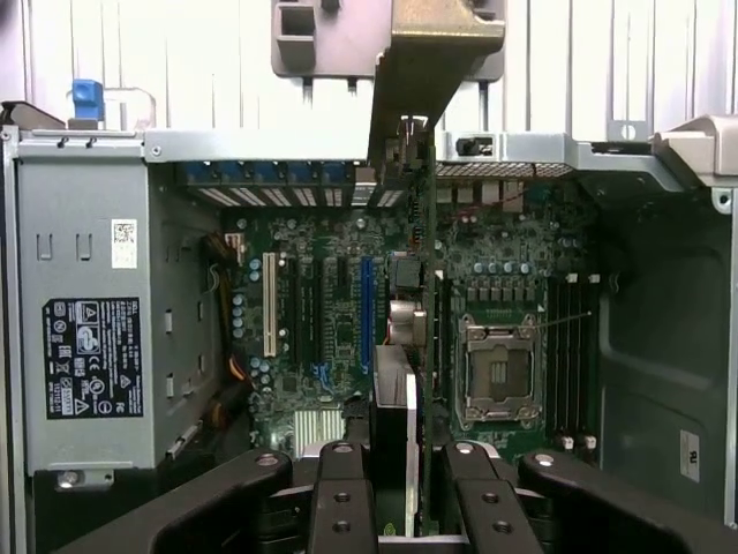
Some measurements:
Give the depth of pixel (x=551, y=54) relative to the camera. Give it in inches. approx. 16.3 in
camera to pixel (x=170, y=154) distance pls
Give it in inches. approx. 9.2 in
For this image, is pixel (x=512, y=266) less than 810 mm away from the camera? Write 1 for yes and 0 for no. 1
